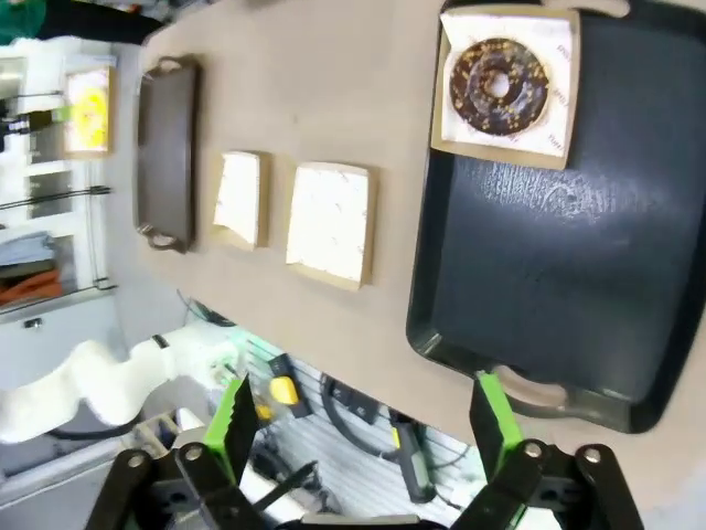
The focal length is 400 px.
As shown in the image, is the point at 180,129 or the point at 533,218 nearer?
the point at 533,218

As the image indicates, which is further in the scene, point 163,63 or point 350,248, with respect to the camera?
point 163,63

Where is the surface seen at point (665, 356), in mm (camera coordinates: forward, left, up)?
(286, -283, -75)

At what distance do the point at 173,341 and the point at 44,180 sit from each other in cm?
358.2

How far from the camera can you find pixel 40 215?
3068 mm

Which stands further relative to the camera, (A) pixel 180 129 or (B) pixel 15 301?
(B) pixel 15 301

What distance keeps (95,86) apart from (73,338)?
410.7cm

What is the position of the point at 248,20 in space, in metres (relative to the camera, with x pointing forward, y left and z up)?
(0.534, 0.175, 0.406)

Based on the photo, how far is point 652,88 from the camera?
0.818ft

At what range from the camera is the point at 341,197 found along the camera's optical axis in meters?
0.47

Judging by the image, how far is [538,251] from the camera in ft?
1.15

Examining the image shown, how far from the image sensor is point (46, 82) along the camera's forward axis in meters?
2.71

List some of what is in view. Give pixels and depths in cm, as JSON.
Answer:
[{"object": "boxed chocolate donut", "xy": [496, 87], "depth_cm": 30.7}]

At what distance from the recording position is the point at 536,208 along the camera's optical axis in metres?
0.34

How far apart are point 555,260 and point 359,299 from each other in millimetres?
249

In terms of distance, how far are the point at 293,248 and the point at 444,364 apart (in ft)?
0.82

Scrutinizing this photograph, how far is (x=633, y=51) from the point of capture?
250mm

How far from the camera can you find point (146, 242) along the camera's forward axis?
89.6cm
